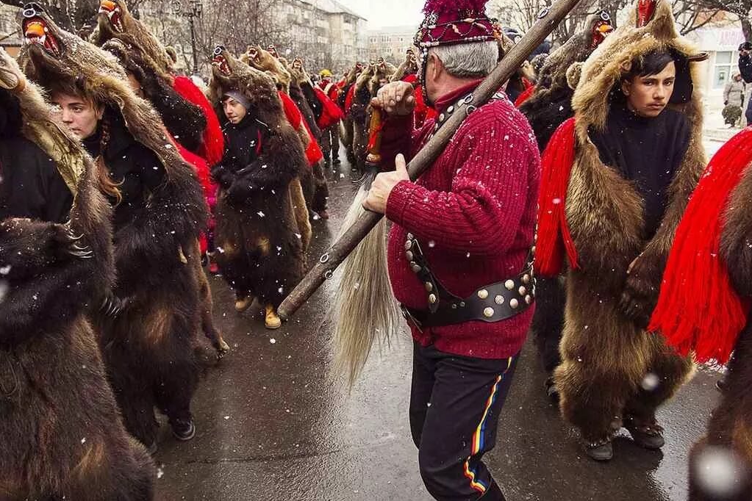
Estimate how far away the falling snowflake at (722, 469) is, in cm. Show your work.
Endpoints: (689, 474), (747, 474)
Actual size ≈ 19.9 cm
Size in the image = 747 - 689 = 58 px
Focal length ≈ 560 px
Depth = focal length · actual size / size in the image = 560 · 19.9 / 58 = 192.1 cm
